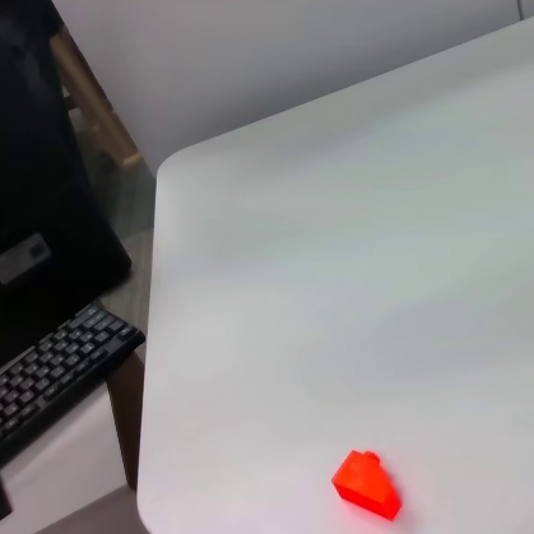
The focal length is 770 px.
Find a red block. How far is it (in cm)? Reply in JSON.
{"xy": [362, 482], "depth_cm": 35.8}
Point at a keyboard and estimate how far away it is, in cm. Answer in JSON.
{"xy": [42, 384], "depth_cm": 79.1}
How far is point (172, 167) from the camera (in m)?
0.686
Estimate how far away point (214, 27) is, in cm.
69.0
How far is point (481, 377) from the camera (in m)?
0.402
